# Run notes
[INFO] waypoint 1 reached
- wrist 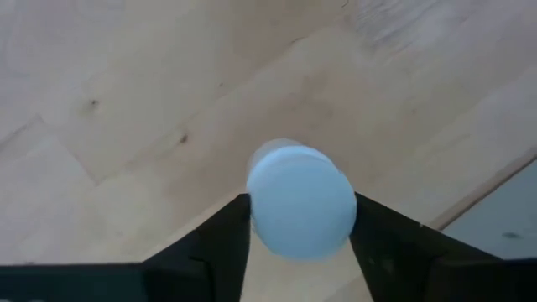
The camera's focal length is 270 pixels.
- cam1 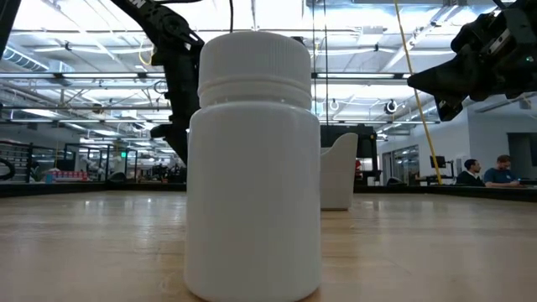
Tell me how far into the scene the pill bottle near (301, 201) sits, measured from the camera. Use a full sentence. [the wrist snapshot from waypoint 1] Along the camera's viewing axis, the pill bottle near (301, 201) is 92 millimeters out.
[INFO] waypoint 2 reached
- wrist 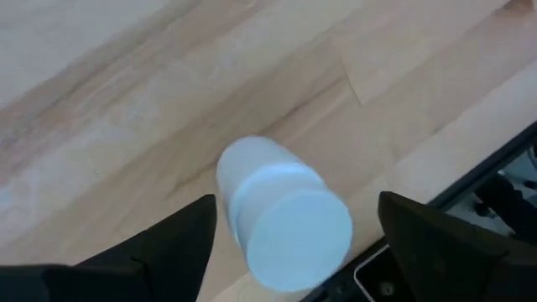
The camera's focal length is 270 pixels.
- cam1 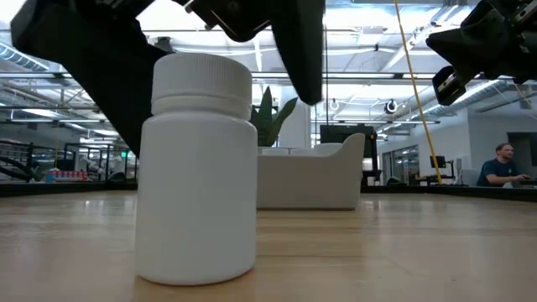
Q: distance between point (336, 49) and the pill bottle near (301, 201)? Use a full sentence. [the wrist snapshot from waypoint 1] Measured in 3D, the distance from point (336, 49) to the pill bottle near (301, 201) is 101 millimeters.
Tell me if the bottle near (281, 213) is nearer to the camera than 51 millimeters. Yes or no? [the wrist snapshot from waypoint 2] No.
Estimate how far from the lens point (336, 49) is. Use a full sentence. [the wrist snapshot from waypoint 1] Seen from the camera, point (336, 49) lies at a depth of 154 millimeters.
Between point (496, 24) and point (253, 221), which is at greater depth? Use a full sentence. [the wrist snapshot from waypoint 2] Of point (496, 24) and point (253, 221), the camera is farther from point (496, 24).
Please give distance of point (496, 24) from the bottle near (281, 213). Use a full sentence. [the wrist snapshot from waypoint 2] Going straight from point (496, 24) to the bottle near (281, 213) covers 191 millimeters.
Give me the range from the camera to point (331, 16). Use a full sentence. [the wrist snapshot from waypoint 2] Along the camera's viewing axis, point (331, 16) is 138 millimeters out.
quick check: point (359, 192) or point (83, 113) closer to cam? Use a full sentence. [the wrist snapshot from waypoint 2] Between point (83, 113) and point (359, 192), the nearer to the camera turns out to be point (83, 113).
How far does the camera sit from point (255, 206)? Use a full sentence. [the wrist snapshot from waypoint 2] The estimated depth of point (255, 206) from the camera is 83 millimeters.
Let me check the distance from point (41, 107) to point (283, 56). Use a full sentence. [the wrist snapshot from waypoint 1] The Euclidean distance from point (41, 107) to point (283, 56) measures 131 millimeters.
